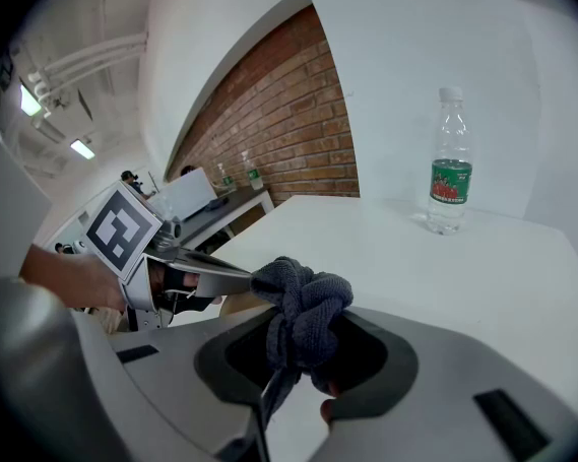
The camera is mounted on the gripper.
Q1. Could you check which is nearer to the camera, the point at (229, 204) or the point at (308, 155)? Return JSON.
A1. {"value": "point at (308, 155)"}

Q2. Are the camera and the point at (225, 330) separated by more than 7 inches? Return JSON.
A2. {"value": false}

Q3. Find the depth of the point at (316, 348). Report lengths in inches. Return JSON.
A3. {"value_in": 2.9}

Q4. Check whether the point at (294, 184) lies at a greater depth than the point at (350, 262). Return JSON.
A4. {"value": true}

Q5. What's the z-distance of the point at (301, 335) from the camera in inches? Return JSON.
A5. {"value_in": 3.0}

Q6. Distance between the point at (316, 348) and the point at (308, 155) please
Report lengths in inches. Return JSON.
A6. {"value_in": 26.7}

